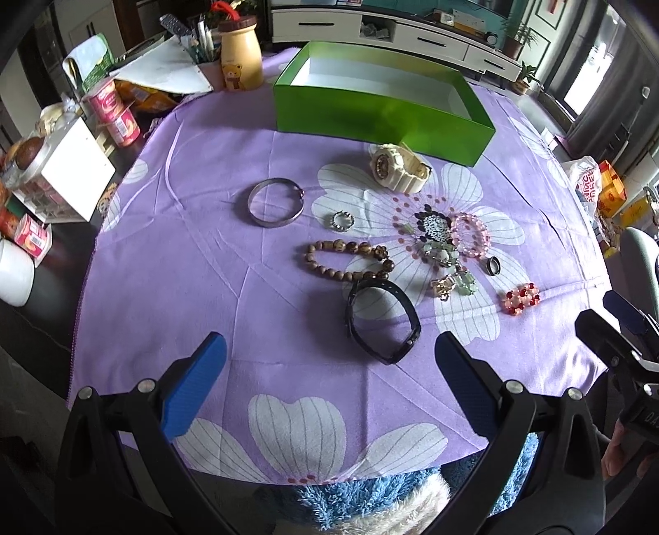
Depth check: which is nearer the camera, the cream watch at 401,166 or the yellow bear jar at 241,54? cream watch
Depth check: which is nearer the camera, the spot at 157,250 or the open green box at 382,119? spot at 157,250
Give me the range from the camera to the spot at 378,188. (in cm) 26.9
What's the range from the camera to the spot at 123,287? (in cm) 20.1
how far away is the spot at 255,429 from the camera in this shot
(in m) 0.162
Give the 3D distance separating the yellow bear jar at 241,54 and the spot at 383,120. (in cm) 26.4
